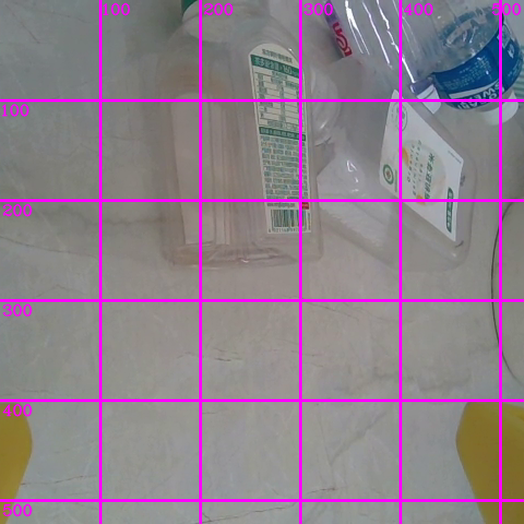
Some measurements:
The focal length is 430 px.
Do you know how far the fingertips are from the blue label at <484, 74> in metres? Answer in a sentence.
The gap from the gripper tips to the blue label at <484, 74> is around 0.347 m.
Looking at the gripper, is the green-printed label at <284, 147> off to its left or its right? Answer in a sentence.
To reach the green-printed label at <284, 147>, the hand has to go right.
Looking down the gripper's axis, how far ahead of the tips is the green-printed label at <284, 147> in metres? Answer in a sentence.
The axial distance from the jaws to the green-printed label at <284, 147> is 0.108 m.
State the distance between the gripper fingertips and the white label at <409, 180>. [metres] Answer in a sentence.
The separation between the fingertips and the white label at <409, 180> measures 0.200 m.
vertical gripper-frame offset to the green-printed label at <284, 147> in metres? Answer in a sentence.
Relative to where the jaws point in the wrist view, the green-printed label at <284, 147> is 0.038 m up.
